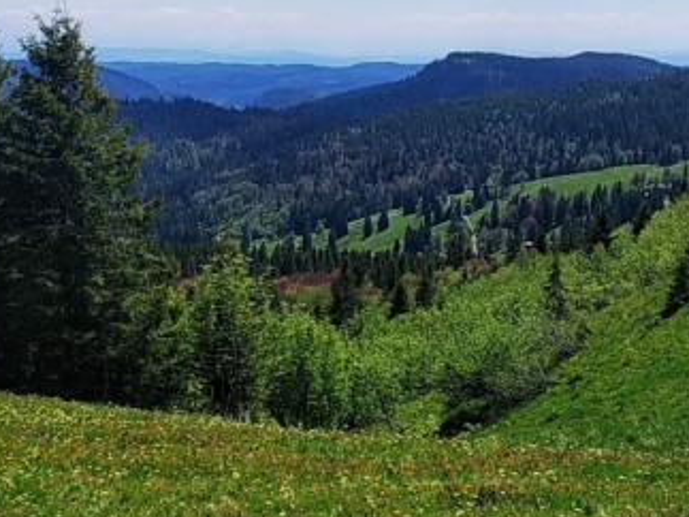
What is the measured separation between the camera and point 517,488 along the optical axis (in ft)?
53.8

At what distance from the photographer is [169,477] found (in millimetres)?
17606

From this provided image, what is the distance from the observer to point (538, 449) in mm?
22234

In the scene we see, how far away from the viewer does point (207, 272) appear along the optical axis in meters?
54.8

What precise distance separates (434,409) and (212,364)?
19.5 m

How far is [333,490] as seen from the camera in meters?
16.2

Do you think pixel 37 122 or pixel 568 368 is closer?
pixel 37 122

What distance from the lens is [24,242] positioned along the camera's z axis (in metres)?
40.2

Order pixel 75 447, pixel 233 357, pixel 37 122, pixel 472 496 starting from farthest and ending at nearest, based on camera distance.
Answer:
pixel 233 357 → pixel 37 122 → pixel 75 447 → pixel 472 496

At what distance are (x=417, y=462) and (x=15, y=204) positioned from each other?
92.5 ft

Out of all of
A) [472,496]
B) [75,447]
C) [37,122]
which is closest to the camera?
[472,496]

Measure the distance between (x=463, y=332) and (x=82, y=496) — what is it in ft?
164

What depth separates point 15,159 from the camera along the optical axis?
39910mm

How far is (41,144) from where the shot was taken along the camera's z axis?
40.7m

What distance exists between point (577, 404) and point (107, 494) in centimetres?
3300

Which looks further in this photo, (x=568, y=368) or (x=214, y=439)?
(x=568, y=368)

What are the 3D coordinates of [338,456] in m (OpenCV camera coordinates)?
(-0.11, 4.39, 20.25)

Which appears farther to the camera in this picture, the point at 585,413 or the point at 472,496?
the point at 585,413

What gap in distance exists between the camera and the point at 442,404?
6770 centimetres

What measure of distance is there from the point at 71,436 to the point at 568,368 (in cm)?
4019

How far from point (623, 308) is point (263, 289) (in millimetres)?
29024

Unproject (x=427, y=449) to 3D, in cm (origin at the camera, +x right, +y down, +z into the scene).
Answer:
(202, 455, 2159)

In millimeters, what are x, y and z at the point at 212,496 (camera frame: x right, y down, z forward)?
(-2269, 4107, 15864)
